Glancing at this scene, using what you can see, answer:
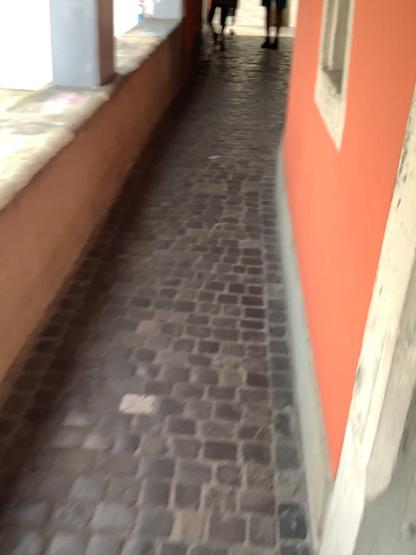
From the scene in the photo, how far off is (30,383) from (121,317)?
1.70 ft

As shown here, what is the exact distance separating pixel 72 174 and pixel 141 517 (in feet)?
5.54

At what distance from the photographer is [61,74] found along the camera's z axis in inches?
136

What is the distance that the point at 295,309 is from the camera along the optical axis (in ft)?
7.57

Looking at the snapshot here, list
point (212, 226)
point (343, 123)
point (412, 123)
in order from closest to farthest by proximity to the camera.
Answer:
point (412, 123), point (343, 123), point (212, 226)

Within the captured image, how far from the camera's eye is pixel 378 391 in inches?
43.1

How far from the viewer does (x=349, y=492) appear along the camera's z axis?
1.29m

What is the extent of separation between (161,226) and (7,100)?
1010 mm

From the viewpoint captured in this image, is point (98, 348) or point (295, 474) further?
point (98, 348)

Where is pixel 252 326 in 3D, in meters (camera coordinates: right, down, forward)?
(0.19, 0.20, 2.52)

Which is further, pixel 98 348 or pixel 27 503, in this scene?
pixel 98 348

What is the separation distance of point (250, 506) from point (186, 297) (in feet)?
3.80

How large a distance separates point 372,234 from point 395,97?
28cm

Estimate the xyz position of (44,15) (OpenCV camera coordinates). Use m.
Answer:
(-0.87, -1.40, 3.31)

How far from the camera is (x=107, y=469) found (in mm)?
1812

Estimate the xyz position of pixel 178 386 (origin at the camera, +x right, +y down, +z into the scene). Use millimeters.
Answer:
(-105, 388, 2169)

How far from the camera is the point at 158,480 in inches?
70.1

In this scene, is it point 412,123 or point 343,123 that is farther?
point 343,123

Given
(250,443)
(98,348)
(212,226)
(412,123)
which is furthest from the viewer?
(212,226)

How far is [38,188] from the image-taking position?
7.67ft

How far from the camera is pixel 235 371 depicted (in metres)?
2.25

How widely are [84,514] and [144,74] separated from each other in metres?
3.70

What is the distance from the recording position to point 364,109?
1.44 metres
